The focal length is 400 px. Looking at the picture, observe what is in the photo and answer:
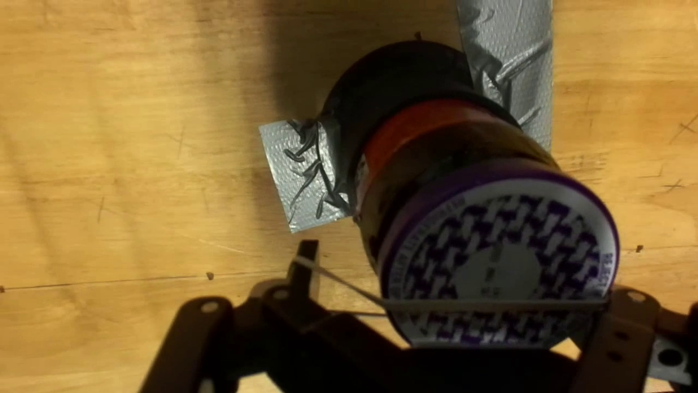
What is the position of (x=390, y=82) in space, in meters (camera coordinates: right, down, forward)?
(0.019, -0.056, 0.192)

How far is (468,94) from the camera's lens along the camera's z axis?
16.2 cm

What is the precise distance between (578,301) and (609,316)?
20 mm

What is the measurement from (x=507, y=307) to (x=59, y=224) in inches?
10.35

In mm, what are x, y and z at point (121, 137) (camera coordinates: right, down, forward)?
(-131, -35, 227)

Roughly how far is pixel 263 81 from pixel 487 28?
12.3cm

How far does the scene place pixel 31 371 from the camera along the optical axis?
301mm

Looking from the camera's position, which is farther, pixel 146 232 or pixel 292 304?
pixel 146 232

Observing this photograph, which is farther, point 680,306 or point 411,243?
point 680,306

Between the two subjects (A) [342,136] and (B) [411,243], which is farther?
(A) [342,136]

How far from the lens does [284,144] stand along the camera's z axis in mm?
233

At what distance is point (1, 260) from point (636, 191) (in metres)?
0.413

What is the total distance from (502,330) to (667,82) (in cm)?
20.3

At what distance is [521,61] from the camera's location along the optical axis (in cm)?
21.9

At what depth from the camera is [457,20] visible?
210mm

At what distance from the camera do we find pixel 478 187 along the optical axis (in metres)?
0.102

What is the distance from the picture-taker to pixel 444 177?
111 millimetres

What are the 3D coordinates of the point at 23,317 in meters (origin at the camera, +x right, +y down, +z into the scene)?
(-0.228, 0.083, 0.279)

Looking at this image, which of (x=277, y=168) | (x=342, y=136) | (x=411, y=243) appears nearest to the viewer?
(x=411, y=243)

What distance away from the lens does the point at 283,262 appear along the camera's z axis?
27.0cm

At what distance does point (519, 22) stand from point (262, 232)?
0.192 m

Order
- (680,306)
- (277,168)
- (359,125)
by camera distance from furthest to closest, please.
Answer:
1. (680,306)
2. (277,168)
3. (359,125)

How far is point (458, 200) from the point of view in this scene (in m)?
0.104
